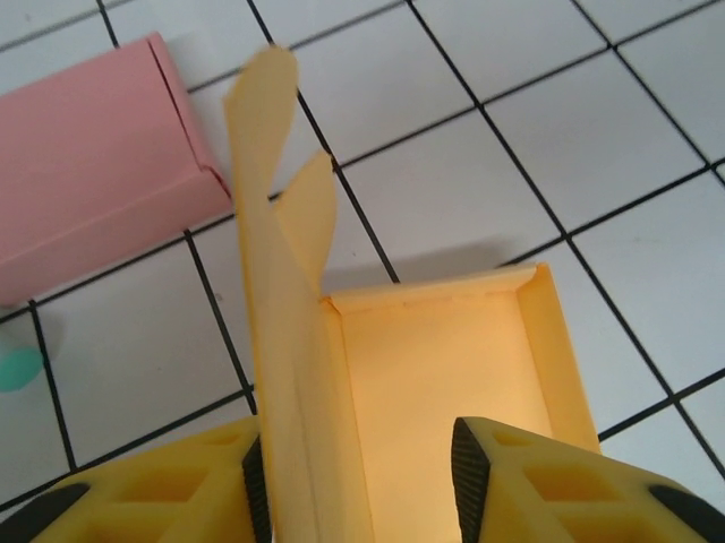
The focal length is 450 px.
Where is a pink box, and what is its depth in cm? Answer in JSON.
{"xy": [109, 170], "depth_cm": 23.8}
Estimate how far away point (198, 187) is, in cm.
24.3
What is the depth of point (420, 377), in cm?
23.8
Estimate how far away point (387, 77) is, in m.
0.295
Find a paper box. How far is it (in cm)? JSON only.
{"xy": [368, 373], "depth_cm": 24.0}
